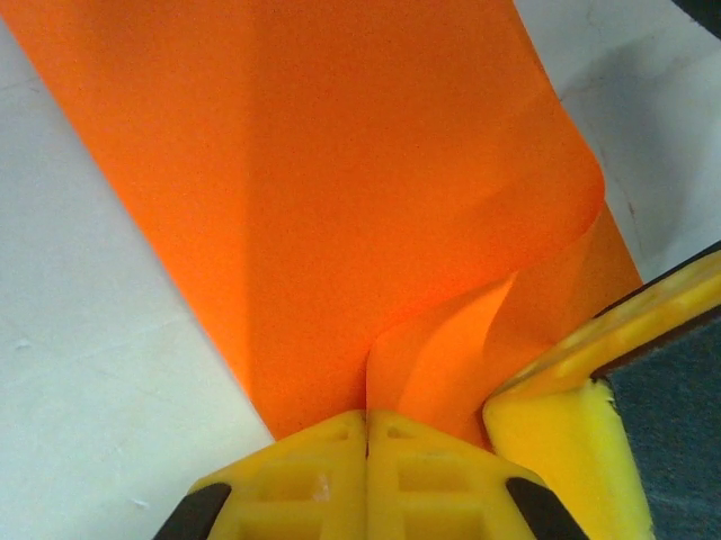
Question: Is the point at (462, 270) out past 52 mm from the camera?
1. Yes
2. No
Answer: 1.

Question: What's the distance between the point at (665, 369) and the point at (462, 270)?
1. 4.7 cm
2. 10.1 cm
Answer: 1.

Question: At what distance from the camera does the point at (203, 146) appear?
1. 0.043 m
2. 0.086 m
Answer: 2.

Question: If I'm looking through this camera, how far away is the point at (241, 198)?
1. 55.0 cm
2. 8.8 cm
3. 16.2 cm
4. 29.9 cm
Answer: 2.

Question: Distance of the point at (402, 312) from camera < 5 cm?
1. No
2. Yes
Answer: 1.

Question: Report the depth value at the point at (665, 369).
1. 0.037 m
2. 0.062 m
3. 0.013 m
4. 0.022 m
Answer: 2.

